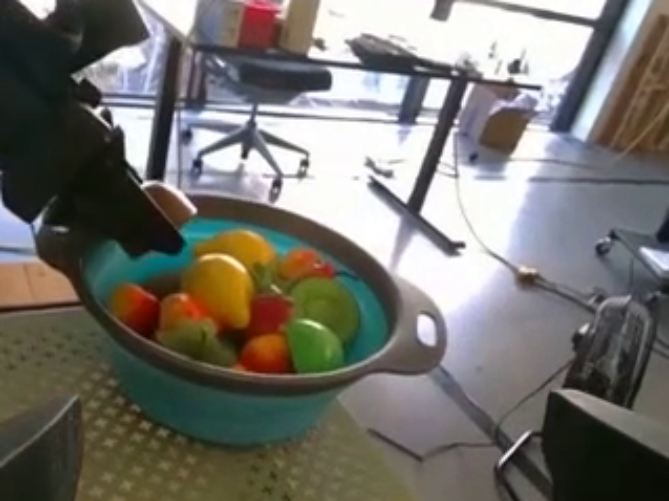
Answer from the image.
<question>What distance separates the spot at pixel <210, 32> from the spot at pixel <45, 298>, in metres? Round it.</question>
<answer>Roughly 1.67 m in a straight line.</answer>
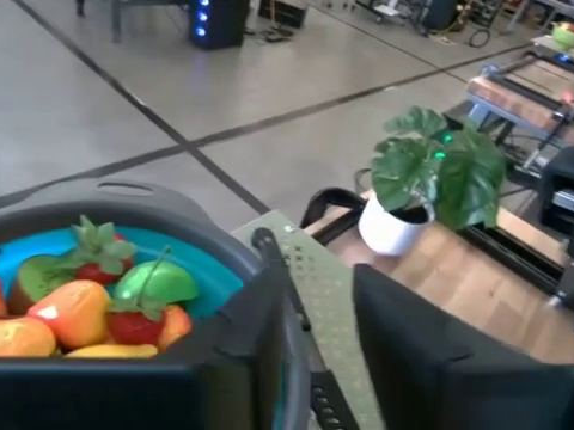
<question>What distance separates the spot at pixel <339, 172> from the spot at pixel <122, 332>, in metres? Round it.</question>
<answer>Roughly 2.37 m in a straight line.</answer>
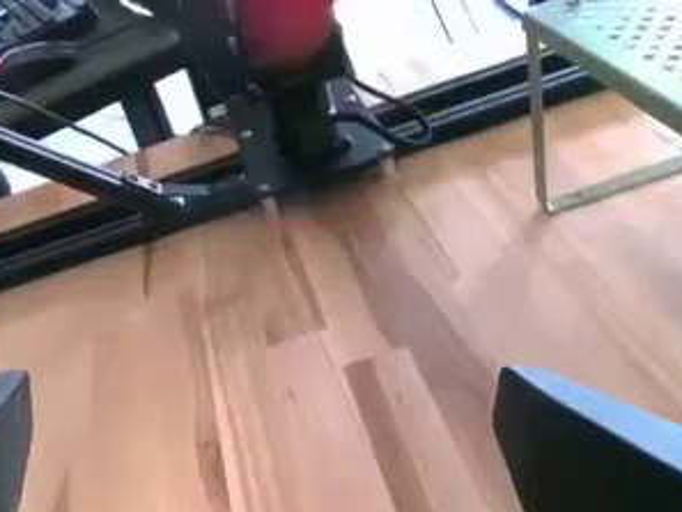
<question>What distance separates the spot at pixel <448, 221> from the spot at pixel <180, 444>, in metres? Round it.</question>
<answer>Roughly 0.27 m in a straight line.</answer>
